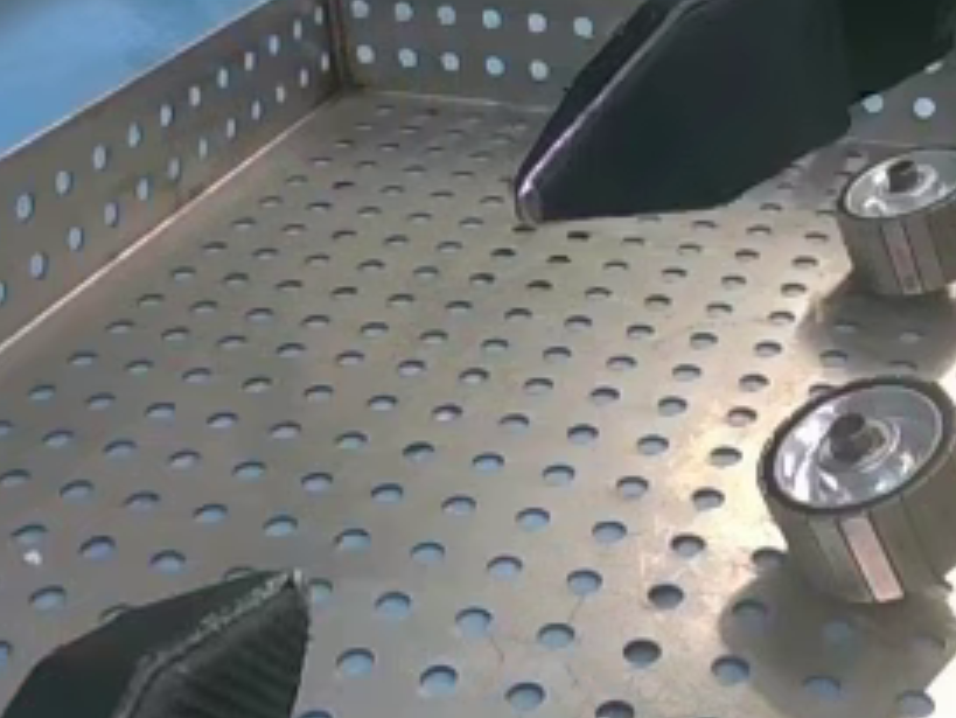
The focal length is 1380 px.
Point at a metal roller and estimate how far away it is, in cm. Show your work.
Pixel: (870, 481)
Opposite edges: (837, 394), (916, 592)
Size in the image = sqrt((916 - 837)^2 + (592 - 394)^2) = 213 px
Physical size ≈ 3.7 cm
Depth = focal length * physical size / size in the image = 1380 * 3.7 / 213 = 24.0 cm
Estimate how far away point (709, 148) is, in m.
0.173
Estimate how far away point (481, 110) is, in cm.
42.9
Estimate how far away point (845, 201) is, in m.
0.329
